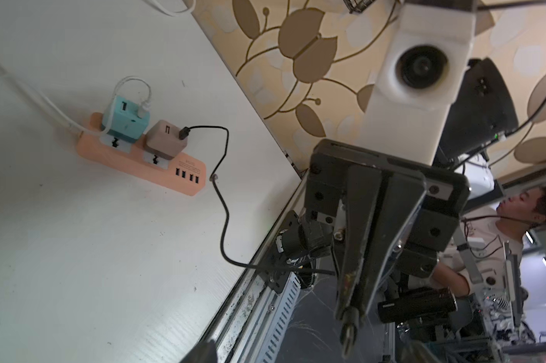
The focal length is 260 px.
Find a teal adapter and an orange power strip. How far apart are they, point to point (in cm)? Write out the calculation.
Teal adapter: at (127, 129), depth ≈ 32.3 cm
Orange power strip: at (178, 174), depth ≈ 39.0 cm
Offset across the image ≈ 5.4 cm
Depth offset = 39.0 - 32.3 = 6.7 cm
Total distance = √(offset across the image² + depth offset²) = √(5.4² + 6.7²) = 8.6 cm
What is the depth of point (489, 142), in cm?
21.3
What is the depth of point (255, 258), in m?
0.494
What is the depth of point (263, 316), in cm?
45.9
